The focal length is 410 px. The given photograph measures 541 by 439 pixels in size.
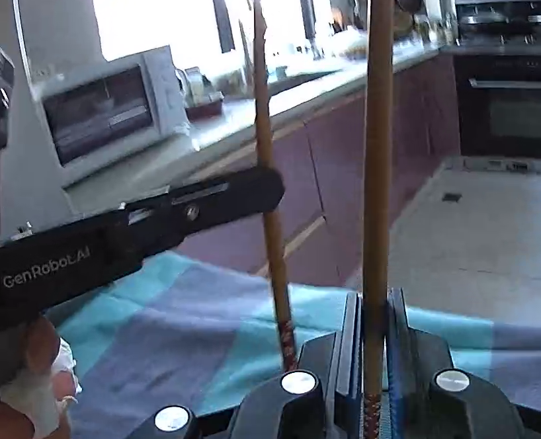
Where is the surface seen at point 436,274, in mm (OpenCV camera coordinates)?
(659, 229, 1530)

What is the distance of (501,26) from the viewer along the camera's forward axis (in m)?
1.874

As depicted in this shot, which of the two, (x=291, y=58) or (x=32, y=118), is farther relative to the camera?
(x=291, y=58)

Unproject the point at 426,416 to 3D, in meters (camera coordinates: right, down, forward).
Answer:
(0.027, 0.038, 0.066)

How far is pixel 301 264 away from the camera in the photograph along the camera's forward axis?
1.235 meters

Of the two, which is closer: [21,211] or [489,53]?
[21,211]

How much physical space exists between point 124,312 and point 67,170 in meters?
0.493

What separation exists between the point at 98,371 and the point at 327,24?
7.294 feet

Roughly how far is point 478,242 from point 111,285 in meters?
1.547

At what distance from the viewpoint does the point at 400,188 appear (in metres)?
1.846

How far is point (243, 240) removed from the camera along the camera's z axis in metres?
1.031

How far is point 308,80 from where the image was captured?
1754 mm

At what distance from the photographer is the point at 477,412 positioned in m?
0.061

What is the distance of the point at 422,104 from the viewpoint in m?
2.005

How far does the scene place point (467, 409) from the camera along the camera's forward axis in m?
0.062

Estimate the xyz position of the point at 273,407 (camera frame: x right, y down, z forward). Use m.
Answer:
(-0.001, 0.034, 0.069)

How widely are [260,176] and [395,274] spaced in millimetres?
1568

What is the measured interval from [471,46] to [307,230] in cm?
156.1

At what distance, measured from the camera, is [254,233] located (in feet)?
3.479

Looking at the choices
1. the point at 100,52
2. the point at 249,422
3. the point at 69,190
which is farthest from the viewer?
the point at 100,52

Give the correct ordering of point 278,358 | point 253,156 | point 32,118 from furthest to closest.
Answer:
point 253,156 > point 32,118 > point 278,358

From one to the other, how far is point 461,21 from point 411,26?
38.5cm

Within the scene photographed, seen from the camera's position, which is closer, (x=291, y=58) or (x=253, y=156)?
(x=253, y=156)
